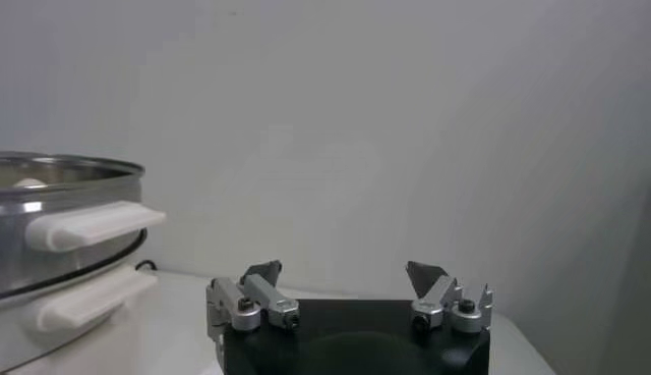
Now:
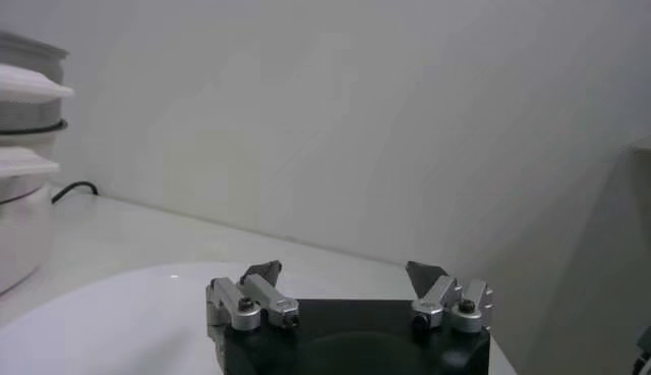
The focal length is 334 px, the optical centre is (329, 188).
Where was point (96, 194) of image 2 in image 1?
[155, 269]
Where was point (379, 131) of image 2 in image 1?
[414, 183]
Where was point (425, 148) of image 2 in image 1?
[460, 193]
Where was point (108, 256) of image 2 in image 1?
[185, 339]
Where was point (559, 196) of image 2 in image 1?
[600, 223]
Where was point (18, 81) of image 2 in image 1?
[130, 221]
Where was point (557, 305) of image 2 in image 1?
[617, 331]
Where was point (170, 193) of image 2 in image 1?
[223, 261]
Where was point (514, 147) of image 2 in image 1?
[547, 182]
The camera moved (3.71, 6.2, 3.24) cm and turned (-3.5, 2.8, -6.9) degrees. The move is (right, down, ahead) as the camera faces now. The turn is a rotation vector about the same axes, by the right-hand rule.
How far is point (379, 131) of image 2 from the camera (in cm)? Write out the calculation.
In image 1: (414, 183)
Lens distortion: small
With the camera's turn undone = (414, 183) rotated by (3.5, -2.8, 6.9) degrees = (398, 172)
Shift in y = 172 − 131 = 41 px
Pixels from centre = 172 − 188 = -16 px
Depth = (focal length × move down − pixels from centre × move ahead) / shift = (334 × 6.2 − (-16) × 3.24) / 41 = (2070.8 − (-51.84)) / 41 = 2122.64 / 41 = 51.8 cm
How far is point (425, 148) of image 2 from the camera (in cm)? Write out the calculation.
In image 1: (460, 193)
Lens distortion: small
With the camera's turn undone = (460, 193) rotated by (3.5, -2.8, 6.9) degrees = (441, 187)
Shift in y = 187 − 148 = 39 px
Pixels from centre = 187 − 188 = -1 px
Depth = (focal length × move down − pixels from centre × move ahead) / shift = (334 × 6.2 − (-1) × 3.24) / 39 = (2070.8 − (-3.24)) / 39 = 2074.04 / 39 = 53.2 cm
